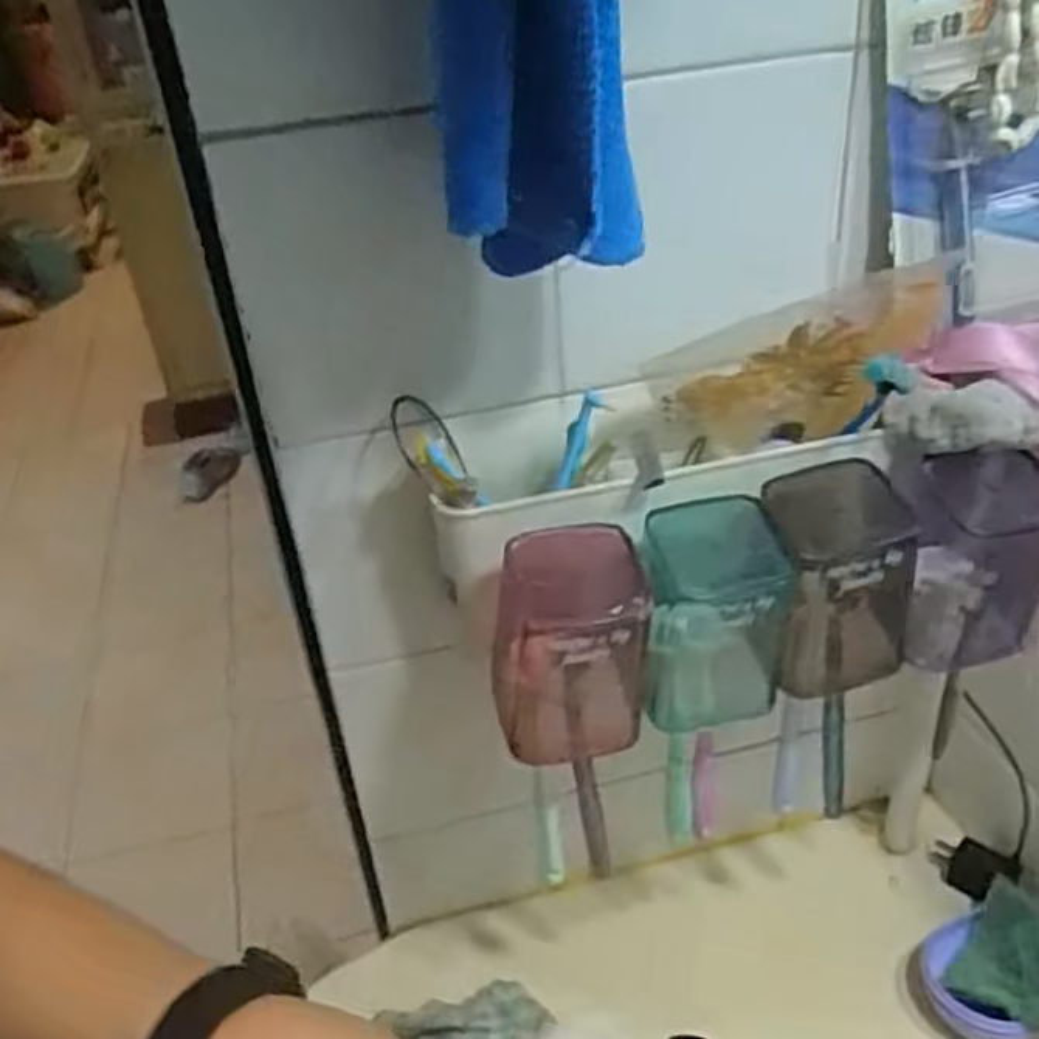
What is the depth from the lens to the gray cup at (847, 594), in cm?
51.7
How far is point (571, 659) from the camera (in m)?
0.46
